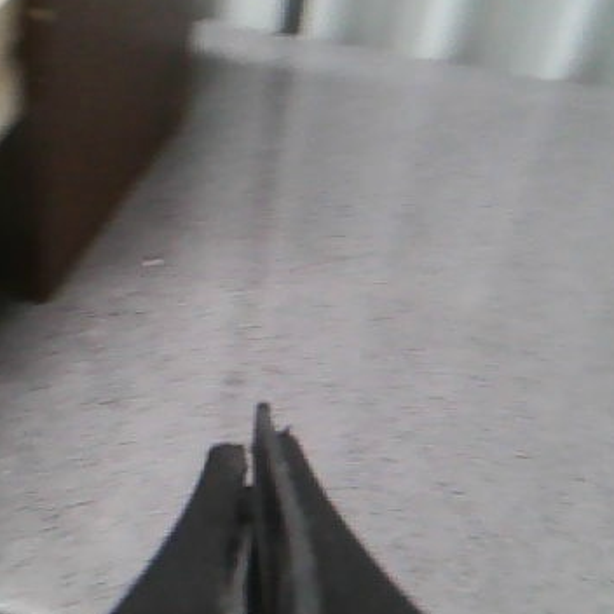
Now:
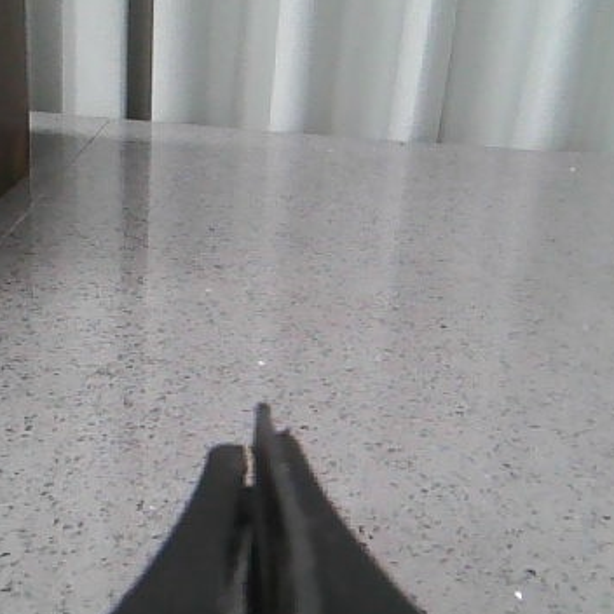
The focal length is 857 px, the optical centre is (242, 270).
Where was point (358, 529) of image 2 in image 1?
[413, 573]
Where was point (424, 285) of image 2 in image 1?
[525, 298]
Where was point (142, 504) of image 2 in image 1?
hidden
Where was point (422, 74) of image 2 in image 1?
[581, 16]
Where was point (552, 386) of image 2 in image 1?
[613, 438]
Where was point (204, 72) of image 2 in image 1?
out of view
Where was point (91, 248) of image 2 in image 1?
[231, 225]
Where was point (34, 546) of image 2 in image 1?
hidden
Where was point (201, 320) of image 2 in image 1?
[317, 326]
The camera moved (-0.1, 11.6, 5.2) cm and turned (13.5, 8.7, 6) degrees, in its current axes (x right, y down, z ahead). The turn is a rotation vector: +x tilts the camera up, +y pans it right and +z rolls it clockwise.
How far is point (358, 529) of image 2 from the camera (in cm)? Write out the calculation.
Same point in image 1: (413, 573)
Lens distortion: small
Corrected for the turn = (413, 573) rotated by (-13.5, -8.7, -6) degrees = (337, 800)
Parallax in y = 800 - 529 = 271 px
Pixels from centre = 800 - 270 = 530 px
Depth = (focal length × move down - pixels from centre × move ahead) / parallax = (857 × 11.6 - 530 × 5.2) / 271 = (9941.2 - 2756) / 271 = 7185.2 / 271 = 26.5 cm
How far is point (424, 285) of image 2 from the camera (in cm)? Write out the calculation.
Same point in image 1: (525, 298)
Lens distortion: small
Corrected for the turn = (525, 298) rotated by (-13.5, -8.7, -6) degrees = (405, 477)
Parallax in y = 477 - 285 = 192 px
Pixels from centre = 477 - 270 = 207 px
Depth = (focal length × move down - pixels from centre × move ahead) / parallax = (857 × 11.6 - 207 × 5.2) / 192 = (9941.2 - 1076.4) / 192 = 8864.8 / 192 = 46.2 cm
